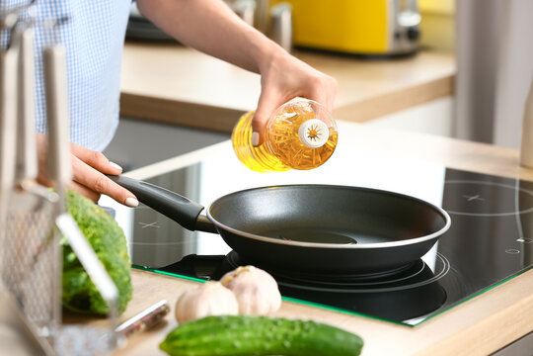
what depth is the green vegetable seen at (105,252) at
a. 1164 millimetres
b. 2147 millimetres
a
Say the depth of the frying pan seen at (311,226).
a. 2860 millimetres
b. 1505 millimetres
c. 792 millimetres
b
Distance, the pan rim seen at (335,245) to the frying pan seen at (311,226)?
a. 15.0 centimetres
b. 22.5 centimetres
b
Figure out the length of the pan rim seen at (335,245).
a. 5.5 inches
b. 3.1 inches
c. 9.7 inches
c
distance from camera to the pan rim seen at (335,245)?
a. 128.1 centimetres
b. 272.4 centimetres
a
